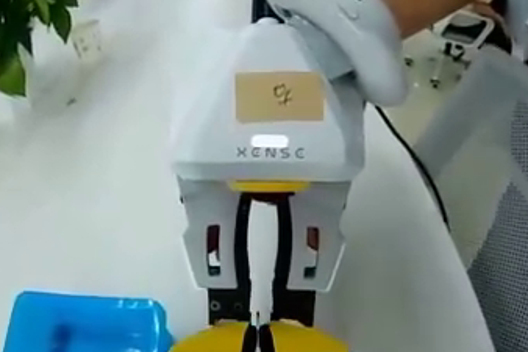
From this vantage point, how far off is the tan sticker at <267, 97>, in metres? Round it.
0.09 metres.
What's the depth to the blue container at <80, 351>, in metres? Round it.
0.21 metres.
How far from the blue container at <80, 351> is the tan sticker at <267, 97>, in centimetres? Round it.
24 centimetres.
